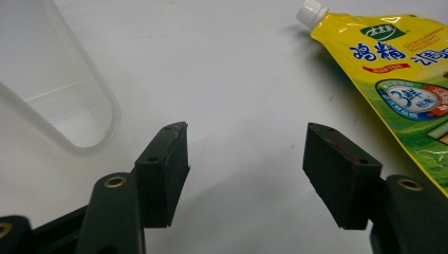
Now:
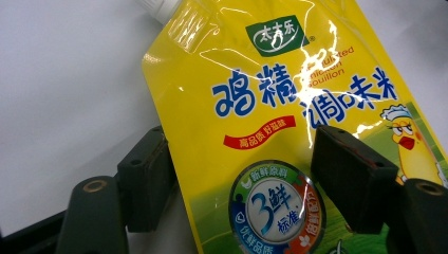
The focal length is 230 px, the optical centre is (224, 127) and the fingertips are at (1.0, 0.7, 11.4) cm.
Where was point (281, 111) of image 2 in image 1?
[396, 62]
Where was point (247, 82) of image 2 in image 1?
[368, 49]
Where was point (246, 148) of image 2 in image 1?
[378, 72]
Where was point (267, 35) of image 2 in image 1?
[375, 32]
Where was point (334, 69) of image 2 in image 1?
[431, 40]
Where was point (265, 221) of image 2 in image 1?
[405, 103]
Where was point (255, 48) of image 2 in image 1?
[368, 37]
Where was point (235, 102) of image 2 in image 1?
[363, 55]
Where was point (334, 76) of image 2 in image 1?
[433, 43]
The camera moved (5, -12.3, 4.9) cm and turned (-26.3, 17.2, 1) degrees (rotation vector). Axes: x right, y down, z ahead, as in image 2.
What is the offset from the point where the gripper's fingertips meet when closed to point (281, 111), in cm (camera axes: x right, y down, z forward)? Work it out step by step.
Match in image 1: (396, 62)
Lens distortion: small
Corrected for the turn = (396, 62) rotated by (26.3, -17.2, -1) degrees = (332, -57)
Shift in y = -57 - 111 = -168 px
Pixels from centre = -57 - 127 = -184 px
Depth = (focal length × move down - pixels from centre × move ahead) / shift = (230 × (-12.3) - (-184) × 4.9) / (-168) = (-2829 - (-901.6)) / (-168) = -1927.4 / (-168) = 11.5 cm
Right of the camera = (x - centre x) × depth / focal length = (281 - 224) × 11.5 / 230 = 2.9 cm
Down from the camera = (y - centre y) × depth / focal length = (111 - 127) × 11.5 / 230 = -0.8 cm
Offset = (right, down, depth) - fingertips = (2.9, -0.8, 11.5) - (1.0, 0.7, 11.4) = (1.9, -1.5, 0.1) cm
Would the fingertips close on that exact spot? maybe
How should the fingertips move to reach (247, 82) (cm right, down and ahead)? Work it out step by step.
Match in image 1: (368, 49)
Lens distortion: small
Corrected for the turn = (368, 49) rotated by (26.3, -17.2, -1) degrees = (309, -79)
Shift in y = -79 - 82 = -161 px
Pixels from centre = -79 - 127 = -206 px
Depth = (focal length × move down - pixels from centre × move ahead) / shift = (230 × (-12.3) - (-206) × 4.9) / (-161) = (-2829 - (-1009.4)) / (-161) = -1819.6 / (-161) = 11.3 cm
Right of the camera = (x - centre x) × depth / focal length = (247 - 224) × 11.3 / 230 = 1.1 cm
Down from the camera = (y - centre y) × depth / focal length = (82 - 127) × 11.3 / 230 = -2.2 cm
Offset = (right, down, depth) - fingertips = (1.1, -2.2, 11.3) - (1.0, 0.7, 11.4) = (0.1, -2.9, -0.1) cm
Would the fingertips close on that exact spot? no
